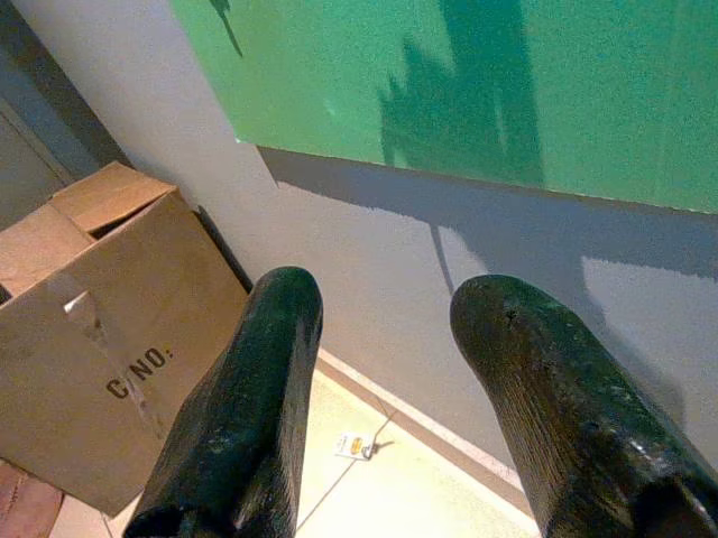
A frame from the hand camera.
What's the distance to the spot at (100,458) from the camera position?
I'd say 89.3 cm.

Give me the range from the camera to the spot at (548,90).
Somewhere near 21.6 cm.

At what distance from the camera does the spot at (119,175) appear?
Looks like 95.2 cm.

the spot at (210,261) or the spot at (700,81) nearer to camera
The spot at (700,81), I think.

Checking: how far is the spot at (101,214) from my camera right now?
I'd estimate 81.6 cm.

